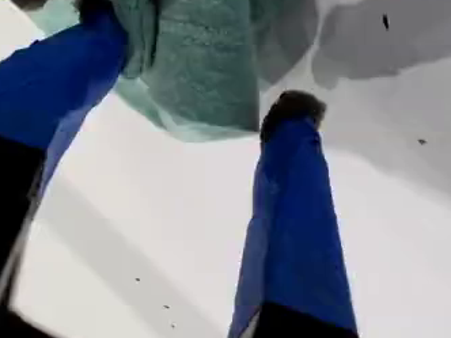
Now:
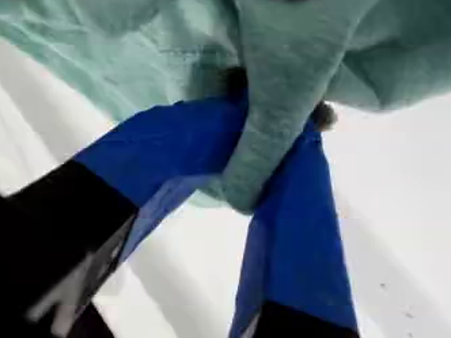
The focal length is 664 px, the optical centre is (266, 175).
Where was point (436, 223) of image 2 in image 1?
[160, 211]
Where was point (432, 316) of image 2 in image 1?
[188, 308]
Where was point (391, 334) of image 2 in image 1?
[161, 330]
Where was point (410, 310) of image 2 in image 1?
[168, 303]
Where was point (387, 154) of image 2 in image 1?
[95, 142]
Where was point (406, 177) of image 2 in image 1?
[120, 165]
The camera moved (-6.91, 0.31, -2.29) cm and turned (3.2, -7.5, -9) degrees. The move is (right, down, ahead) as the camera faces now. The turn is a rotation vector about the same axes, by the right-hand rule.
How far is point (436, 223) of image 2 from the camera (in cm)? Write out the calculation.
Same point in image 1: (160, 211)
Lens distortion: small
With the camera's turn undone = (160, 211) rotated by (-3.2, 7.5, 9) degrees = (240, 237)
Disparity in x = 240 - 436 = -196 px
Pixels from centre = 240 - 266 = -26 px
Depth = (focal length × move right - pixels from centre × move ahead) / disparity = (664 × (-6.91) - (-26) × (-2.29)) / (-196) = (-4588.24 - 59.54) / (-196) = -4647.78 / (-196) = 23.7 cm
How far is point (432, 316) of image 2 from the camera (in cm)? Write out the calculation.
Same point in image 1: (188, 308)
Lens distortion: small
With the camera's turn undone = (188, 308) rotated by (-3.2, 7.5, 9) degrees = (252, 338)
Disparity in x = 252 - 432 = -180 px
Pixels from centre = 252 - 266 = -14 px
Depth = (focal length × move right - pixels from centre × move ahead) / disparity = (664 × (-6.91) - (-14) × (-2.29)) / (-180) = (-4588.24 - 32.06) / (-180) = -4620.3 / (-180) = 25.7 cm
